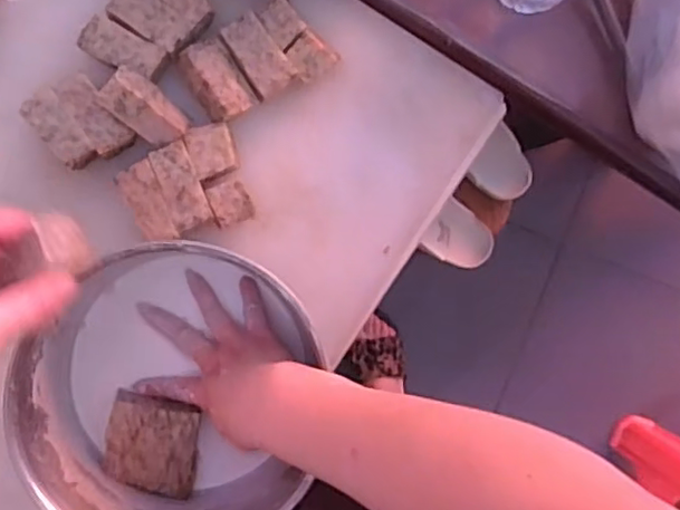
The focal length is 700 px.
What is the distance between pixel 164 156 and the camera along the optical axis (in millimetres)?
539

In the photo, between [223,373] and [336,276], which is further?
[336,276]

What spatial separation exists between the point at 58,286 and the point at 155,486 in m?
0.23

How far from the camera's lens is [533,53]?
1.969ft

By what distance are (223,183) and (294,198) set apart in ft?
0.23

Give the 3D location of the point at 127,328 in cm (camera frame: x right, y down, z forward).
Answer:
(-17.4, 6.0, 56.0)

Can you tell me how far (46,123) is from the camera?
0.53 metres

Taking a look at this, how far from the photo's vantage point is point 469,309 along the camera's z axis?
141.2 centimetres

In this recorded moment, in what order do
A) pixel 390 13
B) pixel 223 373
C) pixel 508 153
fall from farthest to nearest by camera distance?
pixel 508 153, pixel 390 13, pixel 223 373

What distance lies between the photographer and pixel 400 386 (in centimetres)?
130.0

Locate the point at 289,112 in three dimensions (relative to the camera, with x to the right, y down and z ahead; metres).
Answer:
(-0.044, -0.121, 0.585)

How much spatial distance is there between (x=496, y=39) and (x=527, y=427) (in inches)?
14.47

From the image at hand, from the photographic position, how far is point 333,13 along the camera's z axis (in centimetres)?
57.7

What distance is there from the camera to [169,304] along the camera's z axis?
1.849 ft

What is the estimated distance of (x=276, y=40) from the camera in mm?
548

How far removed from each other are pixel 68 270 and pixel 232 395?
159 millimetres

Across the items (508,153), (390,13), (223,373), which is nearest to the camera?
(223,373)

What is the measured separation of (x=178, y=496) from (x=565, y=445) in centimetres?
33.4

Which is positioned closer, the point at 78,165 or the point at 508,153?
the point at 78,165

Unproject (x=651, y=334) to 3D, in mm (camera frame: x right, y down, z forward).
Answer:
(766, 194, 1829)

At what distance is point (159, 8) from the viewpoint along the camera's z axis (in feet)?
1.76

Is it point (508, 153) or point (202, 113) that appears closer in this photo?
point (202, 113)

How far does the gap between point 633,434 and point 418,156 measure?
1014mm
